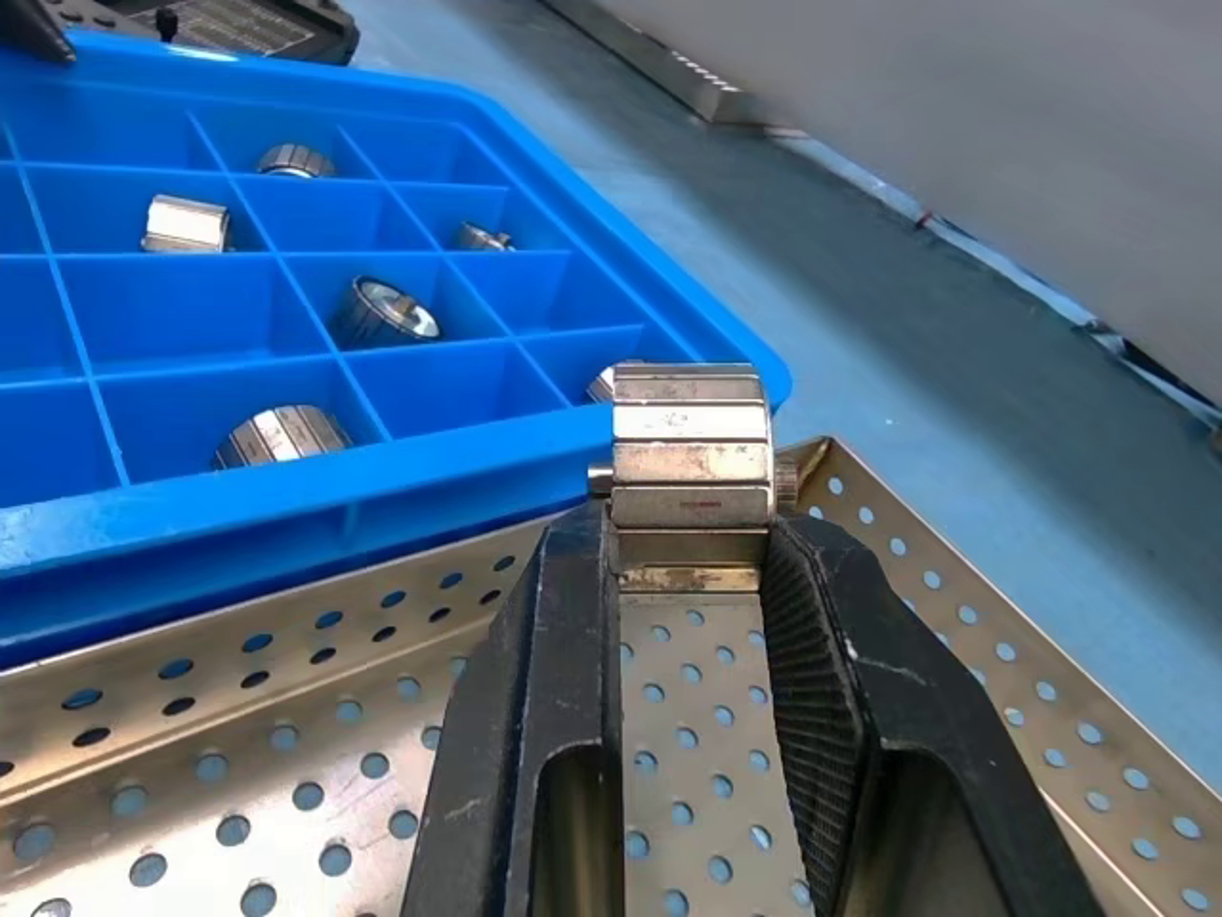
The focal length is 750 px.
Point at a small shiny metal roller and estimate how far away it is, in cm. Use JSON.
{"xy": [294, 430], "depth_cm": 17.5}
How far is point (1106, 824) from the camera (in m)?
0.20
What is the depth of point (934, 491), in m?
0.31
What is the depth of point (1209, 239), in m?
0.45
